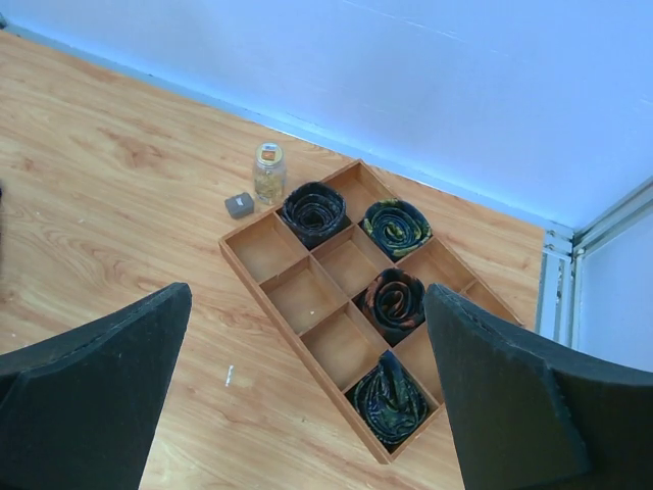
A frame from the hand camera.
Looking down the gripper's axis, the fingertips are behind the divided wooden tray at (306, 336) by 15.8 cm.
